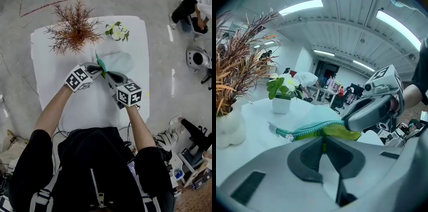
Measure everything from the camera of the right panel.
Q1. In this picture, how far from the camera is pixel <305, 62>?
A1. about 3.02 meters

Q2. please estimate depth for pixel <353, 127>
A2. about 0.08 meters

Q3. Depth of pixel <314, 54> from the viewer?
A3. about 3.26 meters

